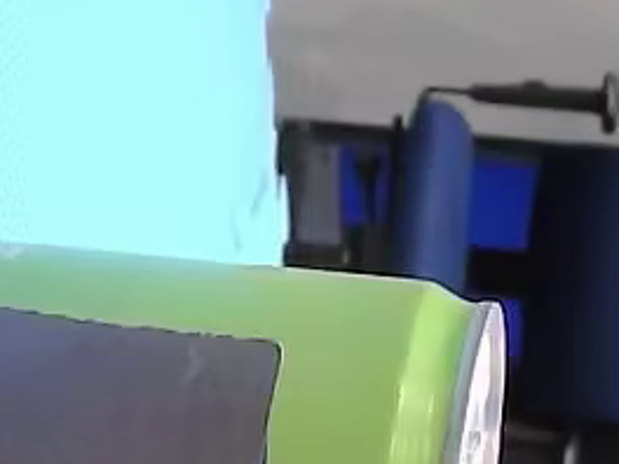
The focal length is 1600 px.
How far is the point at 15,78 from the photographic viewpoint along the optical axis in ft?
1.362

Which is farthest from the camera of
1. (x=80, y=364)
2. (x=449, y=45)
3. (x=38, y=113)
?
(x=449, y=45)

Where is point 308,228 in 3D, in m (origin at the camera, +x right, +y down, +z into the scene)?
(-0.002, -0.006, 2.511)

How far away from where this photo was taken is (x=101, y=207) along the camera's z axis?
491 millimetres

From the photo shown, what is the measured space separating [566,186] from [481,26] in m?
0.323

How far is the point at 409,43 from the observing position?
2.603m

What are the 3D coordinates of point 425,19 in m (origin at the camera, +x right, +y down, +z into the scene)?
(0.192, -0.347, 2.578)

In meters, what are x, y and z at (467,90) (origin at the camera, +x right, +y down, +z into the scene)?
(0.237, -0.212, 2.361)

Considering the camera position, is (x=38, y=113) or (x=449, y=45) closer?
(x=38, y=113)

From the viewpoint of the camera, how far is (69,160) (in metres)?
0.461

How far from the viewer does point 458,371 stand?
216 mm

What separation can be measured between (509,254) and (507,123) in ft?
0.755

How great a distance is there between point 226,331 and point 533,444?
2749 mm

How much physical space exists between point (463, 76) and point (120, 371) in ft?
7.966

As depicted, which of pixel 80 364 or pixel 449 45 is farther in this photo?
pixel 449 45

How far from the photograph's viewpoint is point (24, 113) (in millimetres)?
424

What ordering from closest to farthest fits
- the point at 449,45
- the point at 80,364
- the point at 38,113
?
the point at 80,364 < the point at 38,113 < the point at 449,45

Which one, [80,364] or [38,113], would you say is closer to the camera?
[80,364]

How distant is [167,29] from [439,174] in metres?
1.599

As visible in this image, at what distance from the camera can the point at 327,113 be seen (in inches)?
105.76

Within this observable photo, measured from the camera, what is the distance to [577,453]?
2.963 m

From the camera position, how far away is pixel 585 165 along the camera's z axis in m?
2.421

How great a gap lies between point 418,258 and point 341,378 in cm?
188.9
